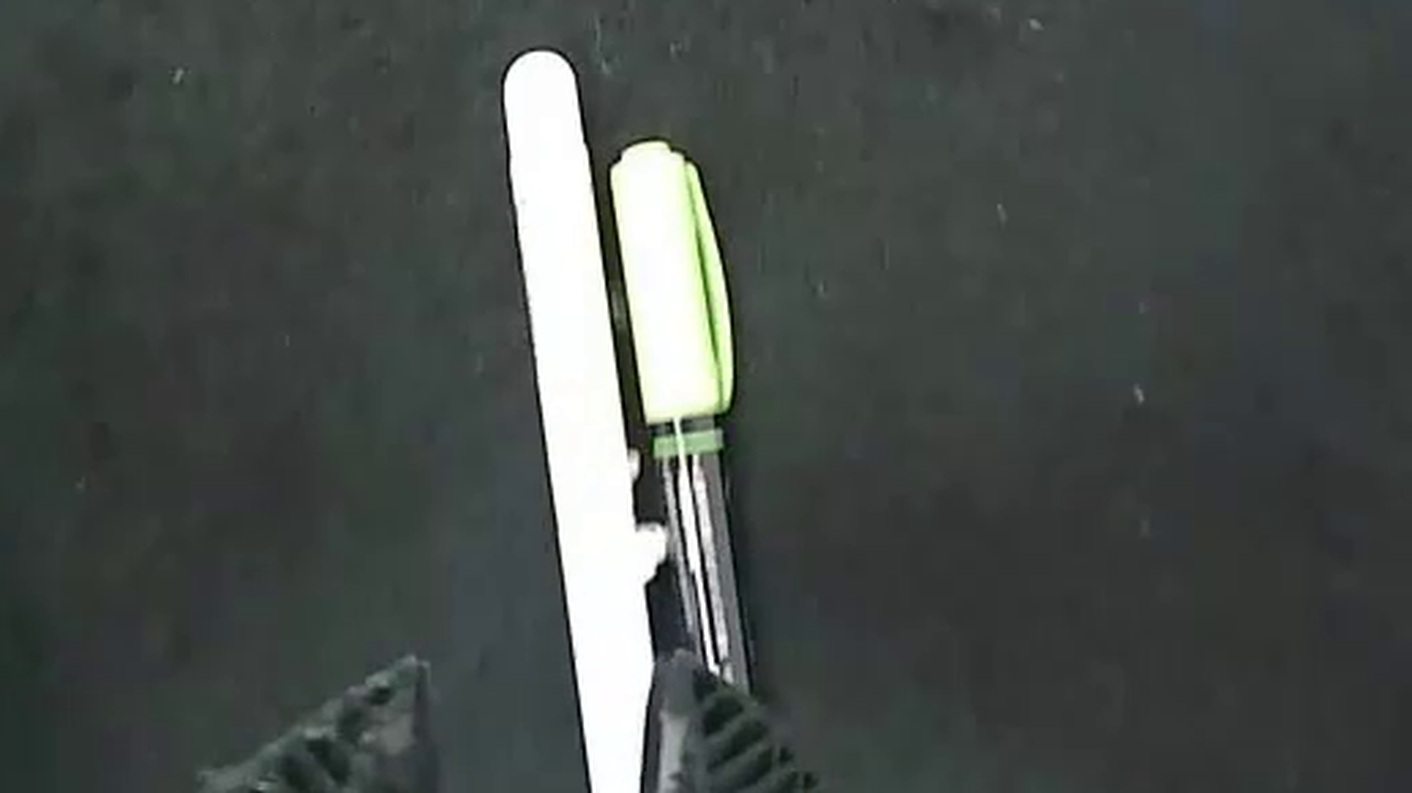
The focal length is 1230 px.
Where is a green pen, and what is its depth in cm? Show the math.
Pixel: (677, 287)
Edges: (648, 422), (726, 411)
Size in the image = sqrt((726 - 648)^2 + (422 - 411)^2) = 79 px
Real size: about 1.4 cm
Distance from the camera = focal length * real size / size in the image = 1230 * 1.4 / 79 = 21.8 cm
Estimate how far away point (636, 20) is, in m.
0.21
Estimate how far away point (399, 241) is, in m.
0.21
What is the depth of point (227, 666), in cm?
21.0
